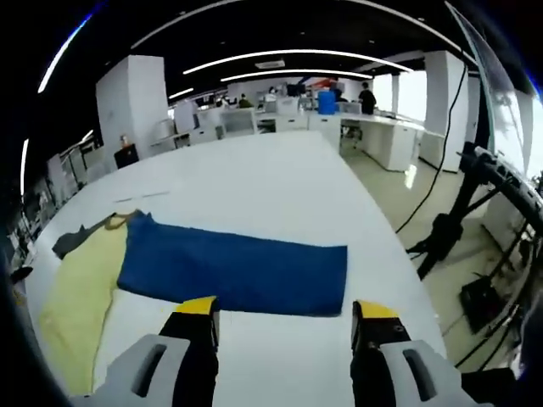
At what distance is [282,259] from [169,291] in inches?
5.82

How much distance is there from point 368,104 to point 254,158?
411.8 centimetres

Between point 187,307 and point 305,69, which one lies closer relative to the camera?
point 187,307

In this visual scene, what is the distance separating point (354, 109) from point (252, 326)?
3.587 m

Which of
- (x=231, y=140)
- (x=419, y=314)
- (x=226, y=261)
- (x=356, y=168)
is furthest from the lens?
(x=356, y=168)

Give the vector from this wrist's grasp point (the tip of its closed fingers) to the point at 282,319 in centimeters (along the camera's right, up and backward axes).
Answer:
(-1.0, -4.0, -2.2)

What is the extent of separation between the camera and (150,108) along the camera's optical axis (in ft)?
6.495

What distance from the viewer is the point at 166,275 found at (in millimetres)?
195

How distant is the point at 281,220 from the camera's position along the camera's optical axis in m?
0.274

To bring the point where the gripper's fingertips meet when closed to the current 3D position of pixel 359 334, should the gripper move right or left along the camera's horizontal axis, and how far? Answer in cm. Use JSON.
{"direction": "right", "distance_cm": 2.7}

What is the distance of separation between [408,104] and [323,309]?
5.600 meters

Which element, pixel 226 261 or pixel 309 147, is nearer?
pixel 226 261

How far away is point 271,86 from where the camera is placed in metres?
5.228

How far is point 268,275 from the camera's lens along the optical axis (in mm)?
192

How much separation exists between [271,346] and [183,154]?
0.919m

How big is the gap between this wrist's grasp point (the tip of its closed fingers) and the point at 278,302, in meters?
0.048

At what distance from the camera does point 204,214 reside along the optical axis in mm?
307

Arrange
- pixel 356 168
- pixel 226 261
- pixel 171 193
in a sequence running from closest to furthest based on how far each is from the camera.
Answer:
pixel 226 261 → pixel 171 193 → pixel 356 168

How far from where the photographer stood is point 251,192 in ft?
1.178

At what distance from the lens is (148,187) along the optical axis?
474 millimetres

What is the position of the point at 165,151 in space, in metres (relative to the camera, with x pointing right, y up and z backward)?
(-2.008, 1.149, -2.493)

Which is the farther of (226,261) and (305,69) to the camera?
(305,69)

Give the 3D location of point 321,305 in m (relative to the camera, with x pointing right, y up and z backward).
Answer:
(0.039, -0.085, -0.157)

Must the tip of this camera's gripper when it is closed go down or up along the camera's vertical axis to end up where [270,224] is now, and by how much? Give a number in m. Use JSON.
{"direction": "up", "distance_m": 0.045}

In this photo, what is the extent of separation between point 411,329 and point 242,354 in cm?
16.0

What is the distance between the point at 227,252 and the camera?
0.223 m

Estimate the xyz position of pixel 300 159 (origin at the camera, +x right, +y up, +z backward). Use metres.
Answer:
(0.057, 0.167, -0.500)
